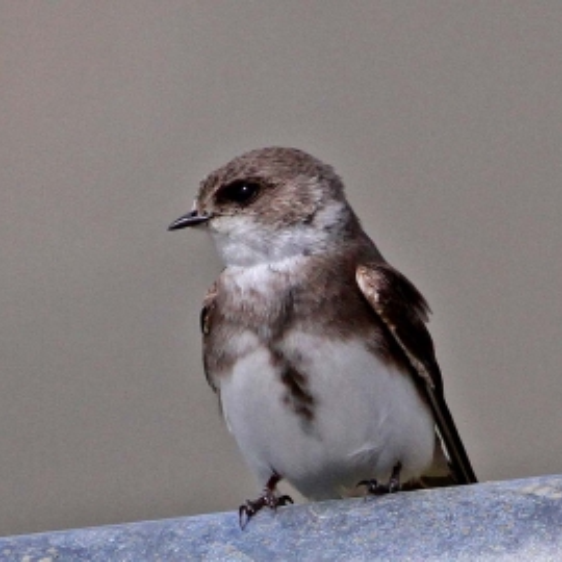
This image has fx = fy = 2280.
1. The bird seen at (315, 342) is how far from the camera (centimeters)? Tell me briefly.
Relative to the camera, the bird seen at (315, 342) sits at a depth of 53.3 cm.
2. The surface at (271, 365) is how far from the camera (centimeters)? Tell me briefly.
Relative to the camera, the surface at (271, 365) sits at a depth of 53.5 cm.
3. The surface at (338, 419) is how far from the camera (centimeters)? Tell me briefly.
Relative to the camera, the surface at (338, 419) sits at a depth of 54.3 cm.
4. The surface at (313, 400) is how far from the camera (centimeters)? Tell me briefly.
Relative to the camera, the surface at (313, 400) sits at a depth of 53.9 cm.
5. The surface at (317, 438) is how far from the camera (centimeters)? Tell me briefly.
Relative to the camera, the surface at (317, 438) sits at a depth of 54.8 cm.
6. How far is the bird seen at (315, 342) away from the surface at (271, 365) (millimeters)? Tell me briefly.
Going straight from the bird seen at (315, 342) to the surface at (271, 365) covers 12 mm.
